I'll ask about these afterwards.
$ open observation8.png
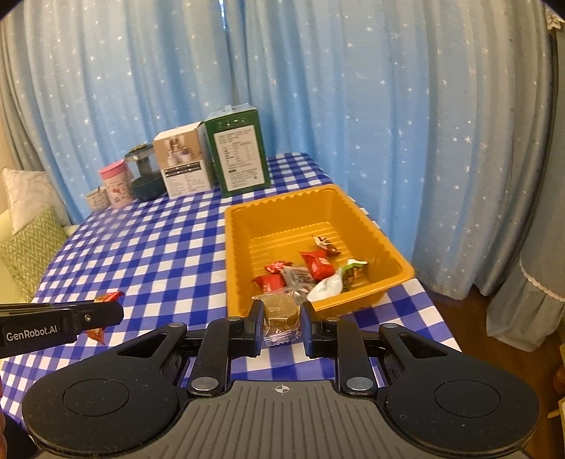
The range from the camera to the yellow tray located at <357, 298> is 27 centimetres.
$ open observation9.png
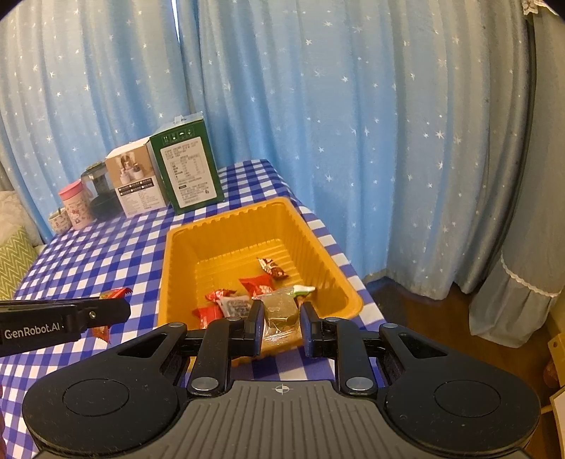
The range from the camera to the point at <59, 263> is 52 centimetres.
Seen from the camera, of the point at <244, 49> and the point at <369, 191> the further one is the point at <369, 191>.
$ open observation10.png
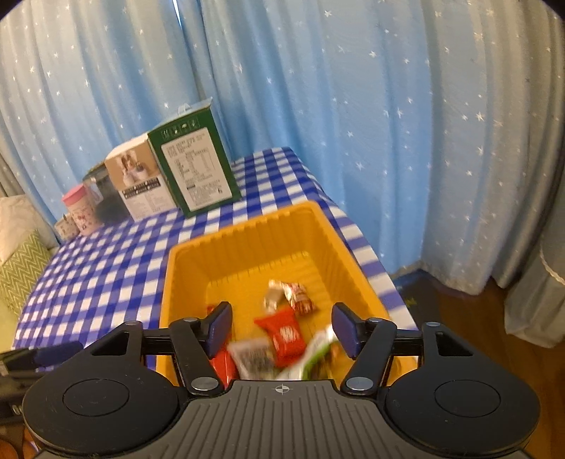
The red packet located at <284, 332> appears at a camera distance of 26 centimetres.
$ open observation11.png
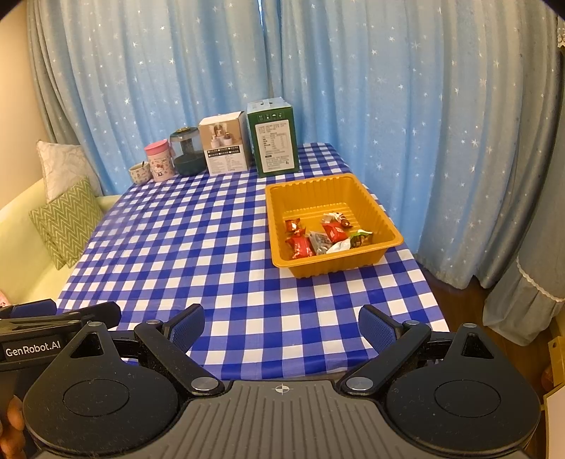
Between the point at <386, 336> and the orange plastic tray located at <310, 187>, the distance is 54 centimetres.
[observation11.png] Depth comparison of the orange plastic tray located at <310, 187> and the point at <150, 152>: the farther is the point at <150, 152>.
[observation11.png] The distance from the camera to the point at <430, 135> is 91 centimetres.
